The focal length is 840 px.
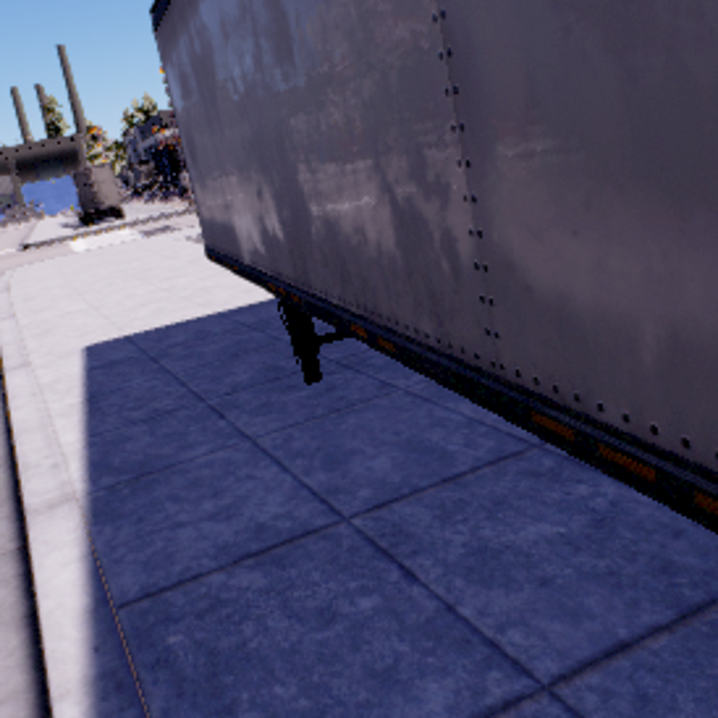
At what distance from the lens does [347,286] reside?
459 cm

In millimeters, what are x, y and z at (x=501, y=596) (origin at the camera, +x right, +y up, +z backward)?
(593, -979, -3543)

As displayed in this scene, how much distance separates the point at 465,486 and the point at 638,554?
118cm

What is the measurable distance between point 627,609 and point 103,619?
2343mm

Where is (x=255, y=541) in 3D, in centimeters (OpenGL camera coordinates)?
(-55, -96, -450)

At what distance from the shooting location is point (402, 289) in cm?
374

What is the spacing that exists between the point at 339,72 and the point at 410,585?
7.64ft

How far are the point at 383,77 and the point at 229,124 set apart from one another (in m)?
3.59

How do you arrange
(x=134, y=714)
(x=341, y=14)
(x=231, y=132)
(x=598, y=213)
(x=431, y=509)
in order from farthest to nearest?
(x=231, y=132), (x=431, y=509), (x=341, y=14), (x=134, y=714), (x=598, y=213)

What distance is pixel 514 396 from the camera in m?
2.87

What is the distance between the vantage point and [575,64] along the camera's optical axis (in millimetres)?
2067

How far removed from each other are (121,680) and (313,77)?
9.52ft

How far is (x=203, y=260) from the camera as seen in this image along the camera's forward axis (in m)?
18.4

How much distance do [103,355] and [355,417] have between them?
205 inches

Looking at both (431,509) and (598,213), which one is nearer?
(598,213)

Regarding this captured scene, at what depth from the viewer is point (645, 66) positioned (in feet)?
5.99

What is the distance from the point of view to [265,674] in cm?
334

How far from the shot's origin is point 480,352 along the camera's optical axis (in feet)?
10.2

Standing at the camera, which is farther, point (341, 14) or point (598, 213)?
point (341, 14)

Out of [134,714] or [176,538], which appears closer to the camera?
[134,714]

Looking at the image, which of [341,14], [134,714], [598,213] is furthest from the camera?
[341,14]

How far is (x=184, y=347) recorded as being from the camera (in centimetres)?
975

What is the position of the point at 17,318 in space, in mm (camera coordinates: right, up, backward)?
(-6252, 774, -15232)
